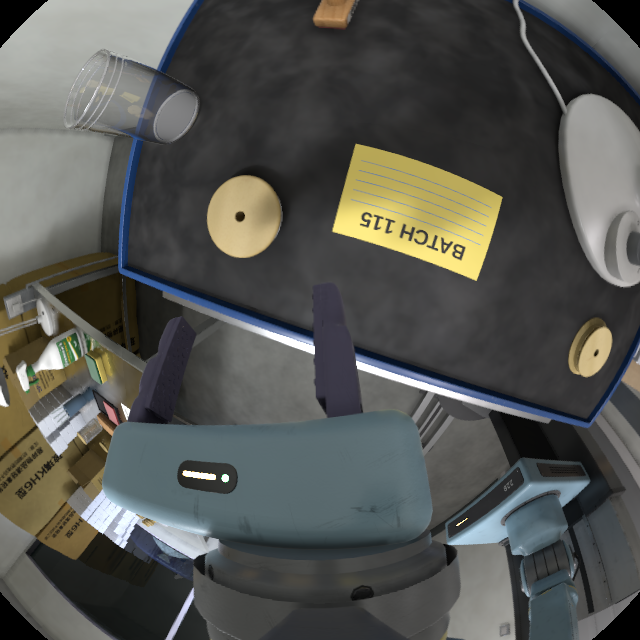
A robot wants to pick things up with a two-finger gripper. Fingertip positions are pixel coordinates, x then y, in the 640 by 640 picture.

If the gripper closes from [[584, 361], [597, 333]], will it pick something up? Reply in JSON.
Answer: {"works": false, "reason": "too_narrow"}

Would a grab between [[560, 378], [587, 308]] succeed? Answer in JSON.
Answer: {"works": false, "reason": "slips"}

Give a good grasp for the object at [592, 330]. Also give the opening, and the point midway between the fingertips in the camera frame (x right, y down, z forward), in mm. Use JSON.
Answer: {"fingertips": [[568, 379], [605, 311]], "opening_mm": 89, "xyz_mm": [296, 29, 164]}

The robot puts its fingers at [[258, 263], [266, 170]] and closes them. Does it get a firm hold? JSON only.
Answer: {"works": true}

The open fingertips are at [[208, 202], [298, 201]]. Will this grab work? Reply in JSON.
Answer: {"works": true}

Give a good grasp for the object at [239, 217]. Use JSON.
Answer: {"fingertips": [[245, 266], [252, 166]]}

